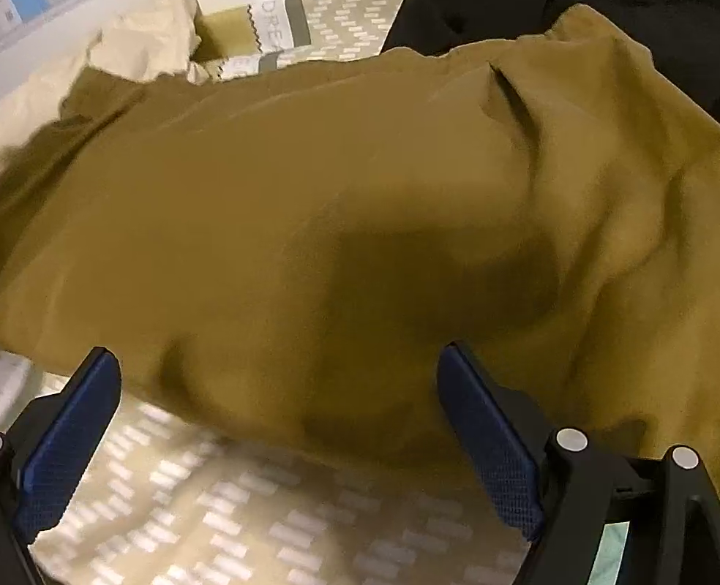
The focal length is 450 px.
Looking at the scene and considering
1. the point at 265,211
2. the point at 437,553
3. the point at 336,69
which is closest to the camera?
the point at 437,553

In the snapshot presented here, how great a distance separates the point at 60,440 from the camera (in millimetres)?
69

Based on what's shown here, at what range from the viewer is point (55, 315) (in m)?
0.182

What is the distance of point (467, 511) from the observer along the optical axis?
140mm

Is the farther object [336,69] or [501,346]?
[336,69]

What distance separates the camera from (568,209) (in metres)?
0.148

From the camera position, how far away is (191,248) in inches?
7.19

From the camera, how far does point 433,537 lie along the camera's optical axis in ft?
0.450

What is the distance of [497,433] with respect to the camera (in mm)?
86

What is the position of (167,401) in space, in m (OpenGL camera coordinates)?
(-0.073, -0.044, -0.162)

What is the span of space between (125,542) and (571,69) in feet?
1.014

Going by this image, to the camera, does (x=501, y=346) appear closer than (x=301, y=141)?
Yes

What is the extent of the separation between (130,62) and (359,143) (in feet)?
1.212

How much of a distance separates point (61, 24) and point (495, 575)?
2.783 ft

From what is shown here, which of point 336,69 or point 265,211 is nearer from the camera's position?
point 265,211

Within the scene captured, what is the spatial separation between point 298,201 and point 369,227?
37 millimetres

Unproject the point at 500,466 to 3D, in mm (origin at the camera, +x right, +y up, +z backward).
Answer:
(29, -35, -83)

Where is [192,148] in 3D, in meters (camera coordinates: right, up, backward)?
(-0.088, 0.076, -0.219)

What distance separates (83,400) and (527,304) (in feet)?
0.425

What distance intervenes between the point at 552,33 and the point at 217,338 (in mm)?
277

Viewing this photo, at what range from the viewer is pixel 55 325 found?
0.594 ft

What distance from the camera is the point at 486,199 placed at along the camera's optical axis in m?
0.161

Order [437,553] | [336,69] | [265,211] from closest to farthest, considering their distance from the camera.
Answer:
1. [437,553]
2. [265,211]
3. [336,69]
